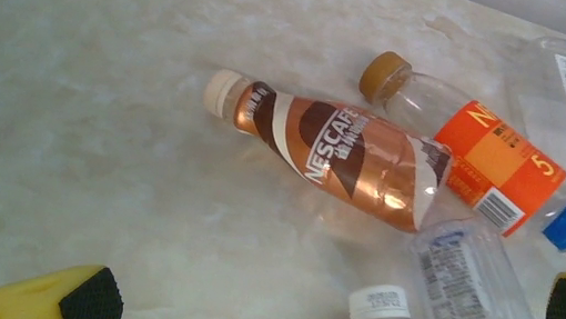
Question: Whether the orange-label bottle at pixel (503, 175) is to the gripper's right. Answer yes or no.
Answer: Yes

Question: Whether the orange cap at pixel (376, 75) is to the gripper's right. Answer yes or no.
Answer: Yes

Question: Whether the brown bottle at pixel (384, 169) is to the gripper's right. Answer yes or no.
Answer: Yes

